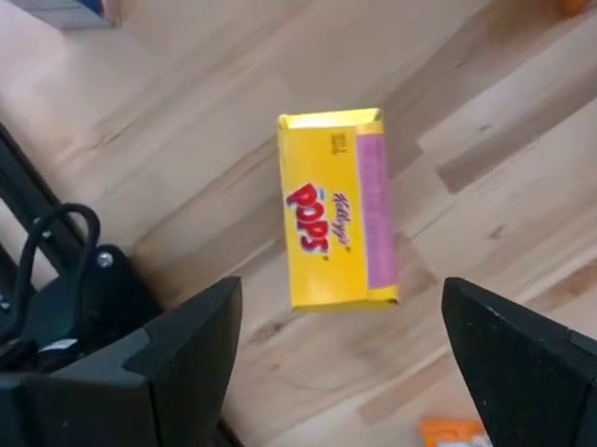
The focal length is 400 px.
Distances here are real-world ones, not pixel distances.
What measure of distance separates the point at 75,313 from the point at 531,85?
32.0 cm

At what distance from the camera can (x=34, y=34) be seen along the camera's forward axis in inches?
10.62

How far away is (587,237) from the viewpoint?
26.0 cm

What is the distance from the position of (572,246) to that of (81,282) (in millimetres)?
320

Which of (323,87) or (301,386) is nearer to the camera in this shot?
(323,87)

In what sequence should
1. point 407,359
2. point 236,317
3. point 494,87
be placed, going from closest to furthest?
point 236,317 < point 494,87 < point 407,359

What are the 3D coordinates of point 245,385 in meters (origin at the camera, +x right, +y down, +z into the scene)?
(-0.038, 0.117, 0.290)

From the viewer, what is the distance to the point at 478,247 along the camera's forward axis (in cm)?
26.6

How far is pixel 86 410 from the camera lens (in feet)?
0.149

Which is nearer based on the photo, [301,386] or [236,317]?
[236,317]

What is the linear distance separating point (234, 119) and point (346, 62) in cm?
8.1

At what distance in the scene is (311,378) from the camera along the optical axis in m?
0.285

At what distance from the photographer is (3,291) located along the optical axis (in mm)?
269

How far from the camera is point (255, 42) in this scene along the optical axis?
26.1cm

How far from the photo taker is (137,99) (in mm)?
270

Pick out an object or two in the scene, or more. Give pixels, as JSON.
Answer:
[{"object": "yellow box", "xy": [335, 207]}]

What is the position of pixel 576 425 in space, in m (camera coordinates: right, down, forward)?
(0.042, 0.031, 0.059)

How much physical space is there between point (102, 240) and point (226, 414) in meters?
0.153
